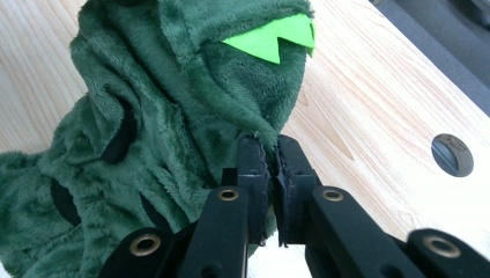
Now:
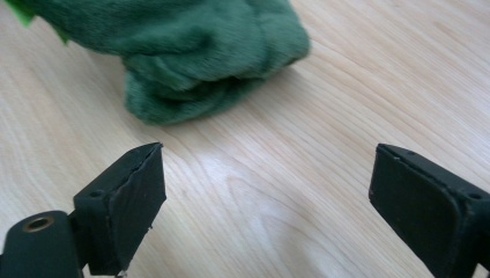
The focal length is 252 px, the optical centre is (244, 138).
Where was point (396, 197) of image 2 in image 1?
on the gripper
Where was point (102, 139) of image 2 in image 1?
out of view
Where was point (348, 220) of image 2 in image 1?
out of view
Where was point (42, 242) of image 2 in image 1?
on the gripper
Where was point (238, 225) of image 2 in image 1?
out of view
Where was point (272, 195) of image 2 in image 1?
out of view
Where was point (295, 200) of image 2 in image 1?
out of view
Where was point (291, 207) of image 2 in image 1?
out of view
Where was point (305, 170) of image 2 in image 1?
out of view
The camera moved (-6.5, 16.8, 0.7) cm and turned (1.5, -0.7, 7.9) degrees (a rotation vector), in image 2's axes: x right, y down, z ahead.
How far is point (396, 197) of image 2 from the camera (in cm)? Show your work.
In image 1: it moves with the camera, so can't triangulate
Depth ≈ 8.0 cm
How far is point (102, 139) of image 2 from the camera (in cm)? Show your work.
In image 1: out of view, so can't triangulate
Depth ≈ 14.6 cm
